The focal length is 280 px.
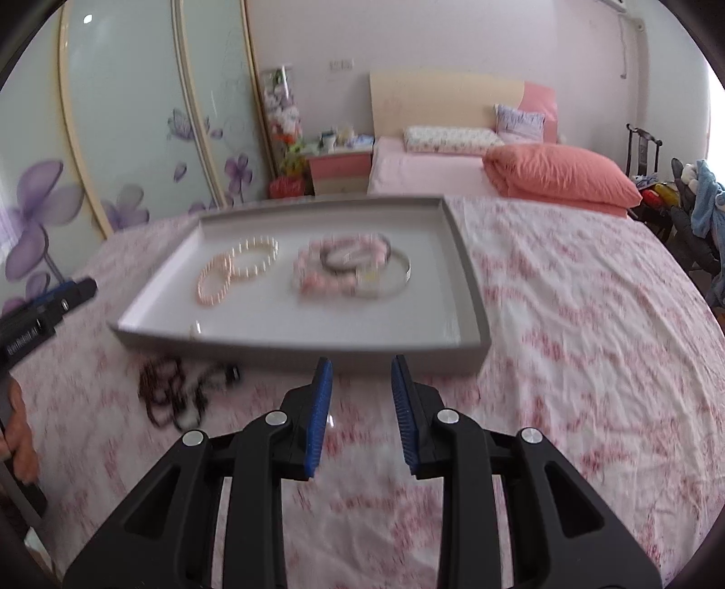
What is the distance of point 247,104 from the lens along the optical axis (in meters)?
1.583

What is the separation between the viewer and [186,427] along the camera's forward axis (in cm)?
14.7

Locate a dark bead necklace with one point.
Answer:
(172, 394)

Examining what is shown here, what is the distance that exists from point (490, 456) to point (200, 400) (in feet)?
0.586

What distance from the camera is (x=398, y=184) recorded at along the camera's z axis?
119.2cm

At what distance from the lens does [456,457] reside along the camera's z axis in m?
0.058

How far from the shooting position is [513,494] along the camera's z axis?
0.175 feet

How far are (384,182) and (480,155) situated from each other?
73.7cm

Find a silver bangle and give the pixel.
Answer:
(401, 276)

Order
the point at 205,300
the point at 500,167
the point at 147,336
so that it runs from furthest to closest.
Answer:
the point at 500,167 > the point at 205,300 > the point at 147,336

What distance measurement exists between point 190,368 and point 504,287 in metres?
0.269

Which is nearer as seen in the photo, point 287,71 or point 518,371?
point 518,371

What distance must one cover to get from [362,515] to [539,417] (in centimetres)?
11.7

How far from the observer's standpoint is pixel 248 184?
1.776 metres

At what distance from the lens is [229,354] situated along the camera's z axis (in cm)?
16.6

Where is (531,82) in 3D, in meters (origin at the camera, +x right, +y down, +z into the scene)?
(1.295, -1.616, 1.364)

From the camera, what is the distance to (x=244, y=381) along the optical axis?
0.176 meters

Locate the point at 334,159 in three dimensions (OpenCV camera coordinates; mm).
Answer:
(-188, -919, 1751)

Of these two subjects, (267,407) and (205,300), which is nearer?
(267,407)
